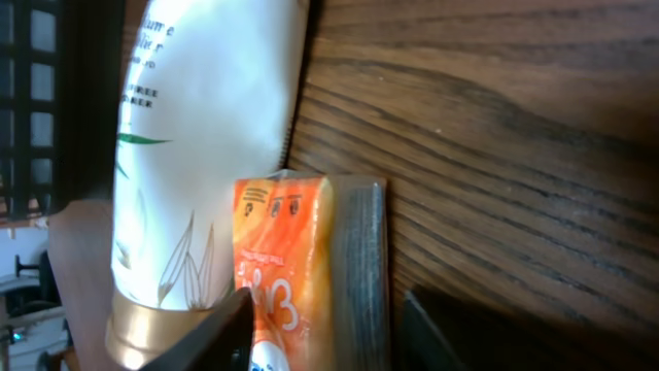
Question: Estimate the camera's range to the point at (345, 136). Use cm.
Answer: Around 11.4 centimetres

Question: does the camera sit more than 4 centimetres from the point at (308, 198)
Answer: Yes

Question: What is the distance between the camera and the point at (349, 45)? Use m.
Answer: Around 0.113 metres

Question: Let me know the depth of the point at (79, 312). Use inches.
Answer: Around 16.4 inches

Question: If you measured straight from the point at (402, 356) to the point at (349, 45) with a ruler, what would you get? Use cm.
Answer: Around 9.4 centimetres

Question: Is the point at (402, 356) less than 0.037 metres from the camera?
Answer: No

